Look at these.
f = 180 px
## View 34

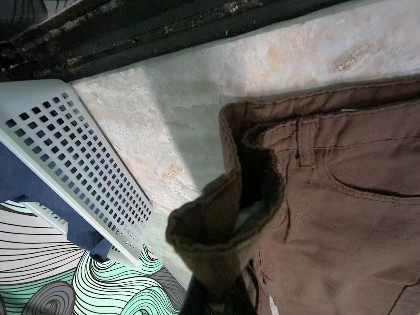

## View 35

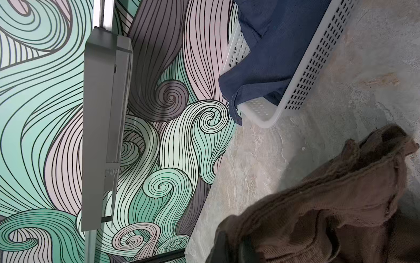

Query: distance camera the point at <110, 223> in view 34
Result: About 28.4 centimeters from the camera.
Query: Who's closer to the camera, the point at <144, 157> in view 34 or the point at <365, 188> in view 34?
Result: The nearer one is the point at <365, 188> in view 34.
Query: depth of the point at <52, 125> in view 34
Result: 22.0 centimeters or so.
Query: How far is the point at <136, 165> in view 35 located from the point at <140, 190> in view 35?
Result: Around 11.0 centimeters, point to point.
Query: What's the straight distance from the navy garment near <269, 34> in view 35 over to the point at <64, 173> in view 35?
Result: roughly 59.9 centimeters
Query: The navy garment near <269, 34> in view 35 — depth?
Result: The camera is 35.3 centimeters from the navy garment near <269, 34> in view 35.
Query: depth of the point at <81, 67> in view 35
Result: The point at <81, 67> in view 35 sits about 41.5 centimeters away.
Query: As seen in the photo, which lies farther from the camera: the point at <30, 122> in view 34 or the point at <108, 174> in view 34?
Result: the point at <108, 174> in view 34
